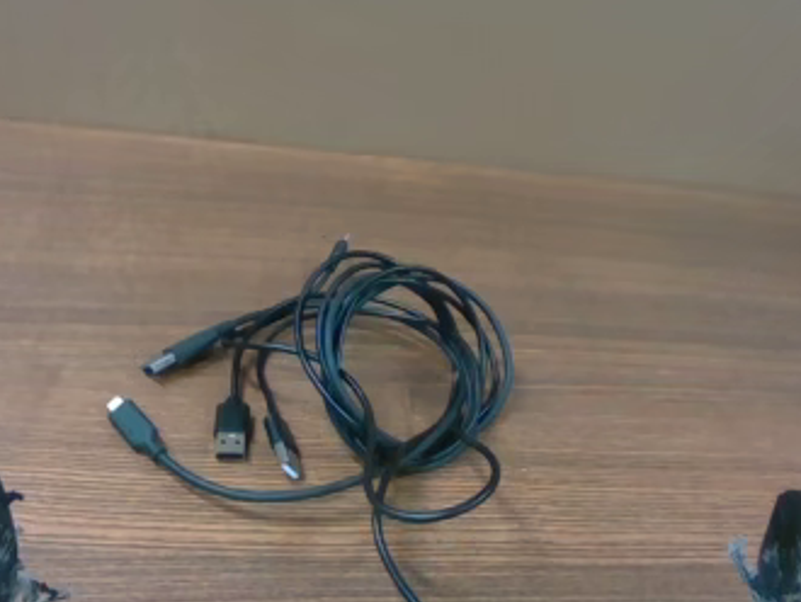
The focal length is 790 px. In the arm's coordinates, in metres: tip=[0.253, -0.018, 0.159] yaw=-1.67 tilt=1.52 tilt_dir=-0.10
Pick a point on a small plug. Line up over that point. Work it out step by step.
Small plug: at (234, 413)
Where the gripper would land: below the picture
Error right in the picture ≈ -0.050 m
Error up in the picture ≈ 0.197 m
Picture right, in the arm's axes = (cos(yaw), sin(yaw)) = (cos(-1.67), sin(-1.67)) = (-0.099, -0.995)
Picture up, in the arm's axes = (-sin(yaw), cos(yaw)) = (0.995, -0.099)
Move = error right × picture right + error up × picture up = -0.050 × (-0.099, -0.995) + 0.197 × (0.995, -0.099) = (0.201, 0.030) m
Goal = tip + move = (0.253, -0.018) + (0.201, 0.030) = (0.454, 0.012) m
Distance to move = √(0.201² + 0.030²) = 0.203 m
Lined up already (within 0.02 m)? 0.203 ≥ 0.02, so no
